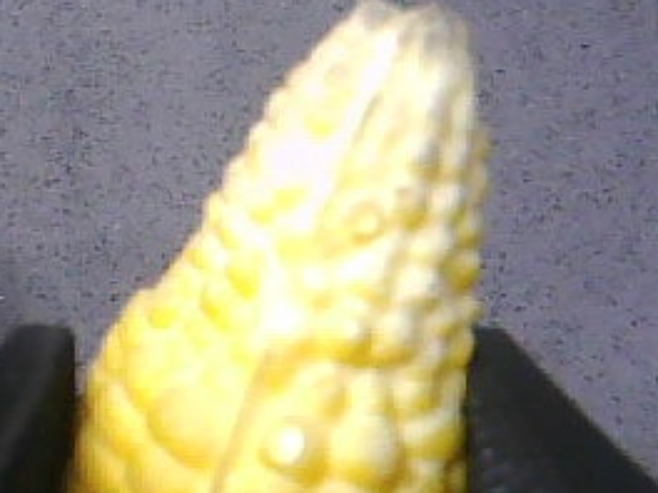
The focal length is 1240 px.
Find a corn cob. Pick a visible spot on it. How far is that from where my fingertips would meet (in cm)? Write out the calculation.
Where the fingertips would meet: at (265, 413), depth ≈ 12.0 cm
Corn cob: at (267, 486), depth ≈ 9.7 cm
Forward = object depth - fingertip depth = 9.7 - 12.0 = -2.3 cm
Right of the fingertips ≈ 0.0 cm
Down from the fingertips ≈ 0.0 cm
Straight-line distance = sqrt(forward^2 + right^2 + down^2) = sqrt((-2.3)^2 + 0.0^2 + 0.0^2) = 2.3 cm
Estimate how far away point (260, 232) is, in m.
0.106
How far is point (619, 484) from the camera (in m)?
0.089
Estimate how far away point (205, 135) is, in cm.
60.0
